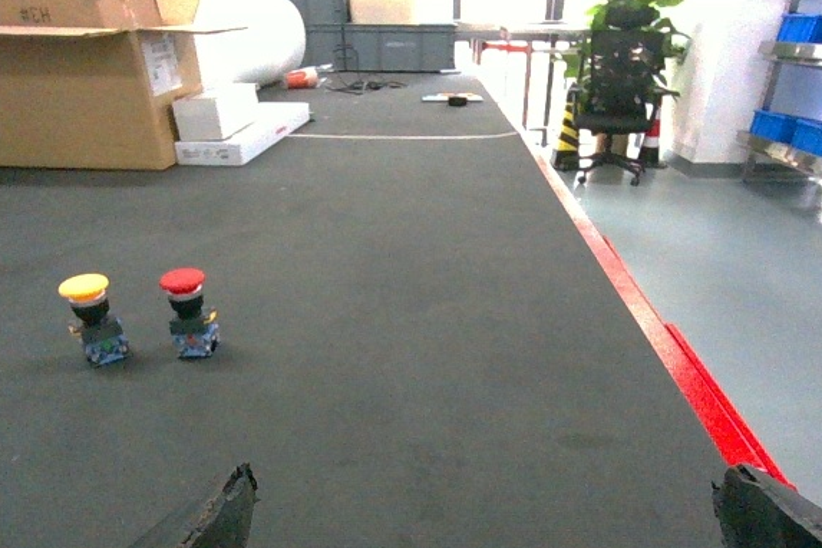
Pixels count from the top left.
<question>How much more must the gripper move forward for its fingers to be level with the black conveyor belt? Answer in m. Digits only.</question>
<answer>0.243</answer>
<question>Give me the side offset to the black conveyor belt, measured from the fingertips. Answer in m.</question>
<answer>0.027 right</answer>
